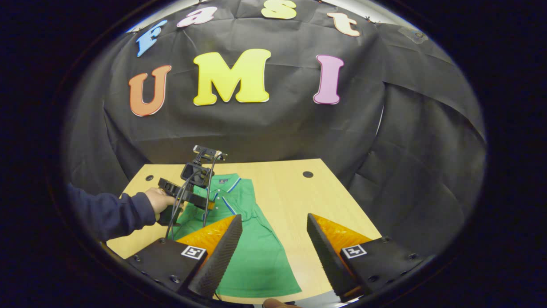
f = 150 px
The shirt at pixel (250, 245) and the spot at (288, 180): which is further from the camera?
spot at (288, 180)
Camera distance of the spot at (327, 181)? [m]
0.644
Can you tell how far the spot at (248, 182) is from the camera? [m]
0.623
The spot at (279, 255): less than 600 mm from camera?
Yes.
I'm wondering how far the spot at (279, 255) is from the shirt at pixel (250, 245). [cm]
9.2
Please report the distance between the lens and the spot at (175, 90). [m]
0.509
